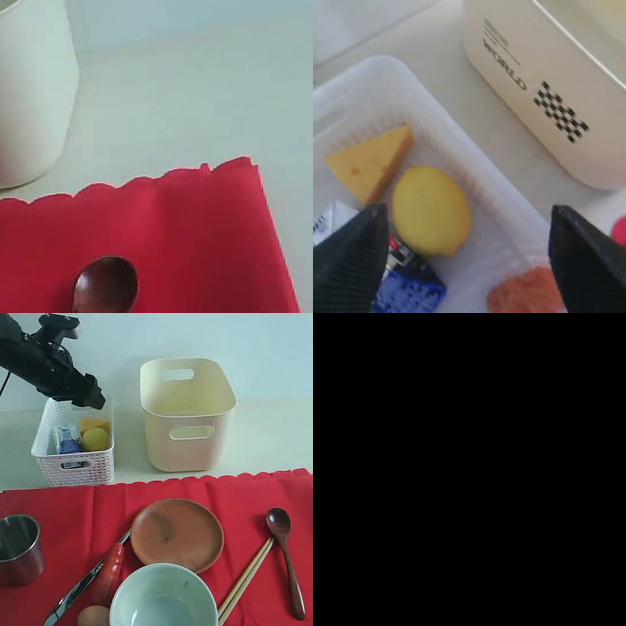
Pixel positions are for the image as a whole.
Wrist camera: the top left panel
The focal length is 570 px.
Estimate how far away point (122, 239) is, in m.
0.394
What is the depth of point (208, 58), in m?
0.596
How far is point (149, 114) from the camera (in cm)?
53.2
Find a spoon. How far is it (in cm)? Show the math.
Pixel: (107, 289)
Endpoints: (73, 295), (137, 295)
Size in the image = 137 − 73 = 64 px
Physical size ≈ 4.0 cm
Distance = focal length × physical size ÷ size in the image = 570 × 4.0 ÷ 64 = 35.6 cm
